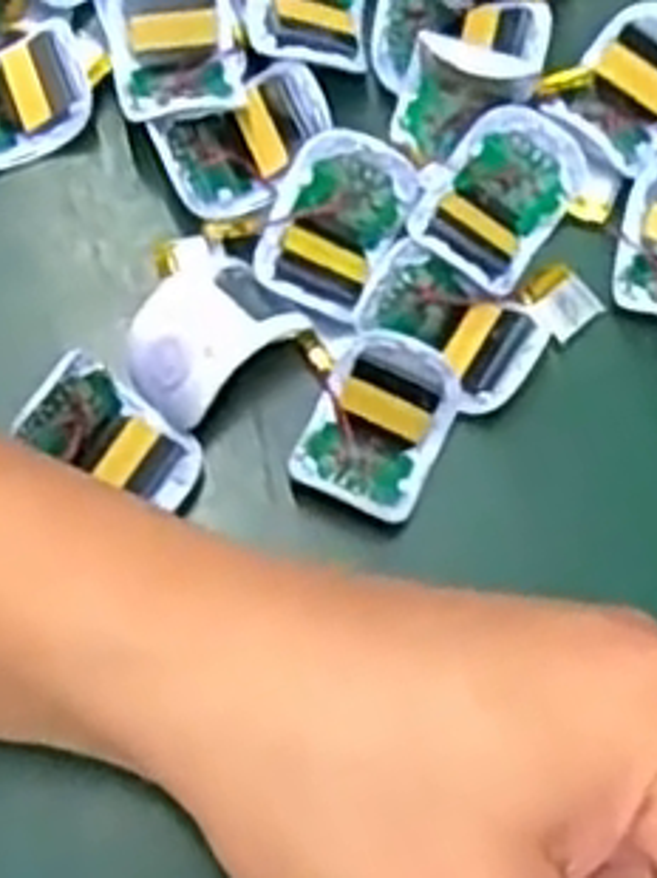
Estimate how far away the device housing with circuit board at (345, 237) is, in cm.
37.9
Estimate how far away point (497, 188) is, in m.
0.379
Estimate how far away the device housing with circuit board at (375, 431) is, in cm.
37.5
